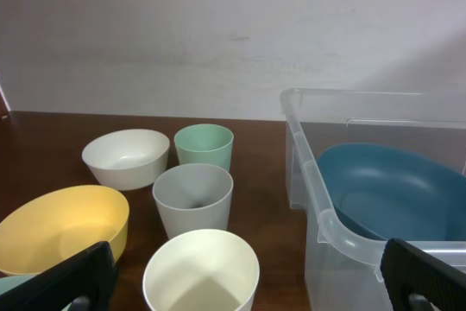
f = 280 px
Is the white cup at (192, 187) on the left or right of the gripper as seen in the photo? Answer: left
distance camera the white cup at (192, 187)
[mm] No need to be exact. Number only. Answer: 312
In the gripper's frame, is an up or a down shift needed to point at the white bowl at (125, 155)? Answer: down
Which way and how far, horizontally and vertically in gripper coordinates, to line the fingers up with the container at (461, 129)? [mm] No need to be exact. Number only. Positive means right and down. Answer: [300, 68]
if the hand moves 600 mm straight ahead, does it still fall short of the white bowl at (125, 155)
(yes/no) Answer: no
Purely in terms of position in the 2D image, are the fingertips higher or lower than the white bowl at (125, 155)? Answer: lower
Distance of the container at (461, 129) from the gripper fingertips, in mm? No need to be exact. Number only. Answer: 433
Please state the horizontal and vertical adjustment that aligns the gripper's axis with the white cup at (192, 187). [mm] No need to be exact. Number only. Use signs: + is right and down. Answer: [-66, 96]
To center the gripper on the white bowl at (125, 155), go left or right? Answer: left
